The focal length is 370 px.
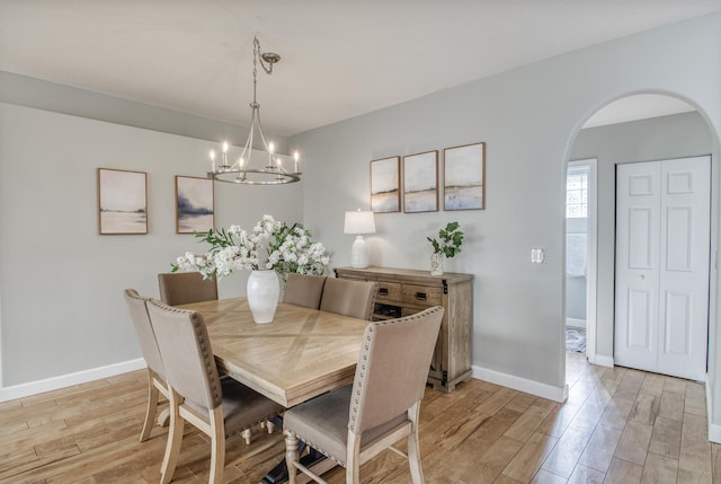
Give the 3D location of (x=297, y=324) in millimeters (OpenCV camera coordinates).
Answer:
(-391, 514, 2297)

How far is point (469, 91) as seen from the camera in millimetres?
3291

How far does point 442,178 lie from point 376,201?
83 centimetres

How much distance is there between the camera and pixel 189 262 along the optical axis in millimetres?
2191

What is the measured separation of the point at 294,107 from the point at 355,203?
1241mm

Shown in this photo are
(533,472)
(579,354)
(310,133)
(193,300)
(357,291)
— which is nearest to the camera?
(533,472)

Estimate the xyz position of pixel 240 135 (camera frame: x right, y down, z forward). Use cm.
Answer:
(-147, -130, 451)

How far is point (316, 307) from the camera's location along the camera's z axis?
2826mm

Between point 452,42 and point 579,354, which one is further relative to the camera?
point 579,354

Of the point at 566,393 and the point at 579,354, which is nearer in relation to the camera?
the point at 566,393

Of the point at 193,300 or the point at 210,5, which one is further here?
the point at 193,300

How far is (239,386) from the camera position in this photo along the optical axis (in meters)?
2.03

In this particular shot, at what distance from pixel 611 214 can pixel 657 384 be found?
5.18 feet

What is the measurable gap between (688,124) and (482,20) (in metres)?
2.44

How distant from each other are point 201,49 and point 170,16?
39 centimetres

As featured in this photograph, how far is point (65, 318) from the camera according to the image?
3205 mm

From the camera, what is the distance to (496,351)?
3186mm

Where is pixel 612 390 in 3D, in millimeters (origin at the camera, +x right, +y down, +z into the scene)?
(2094, 1237, 3057)

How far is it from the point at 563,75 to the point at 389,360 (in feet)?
8.58

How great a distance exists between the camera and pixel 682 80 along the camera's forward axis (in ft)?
7.68

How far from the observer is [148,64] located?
289cm

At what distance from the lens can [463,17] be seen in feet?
7.51

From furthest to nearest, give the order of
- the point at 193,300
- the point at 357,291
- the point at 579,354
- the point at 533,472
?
the point at 579,354 > the point at 193,300 > the point at 357,291 > the point at 533,472
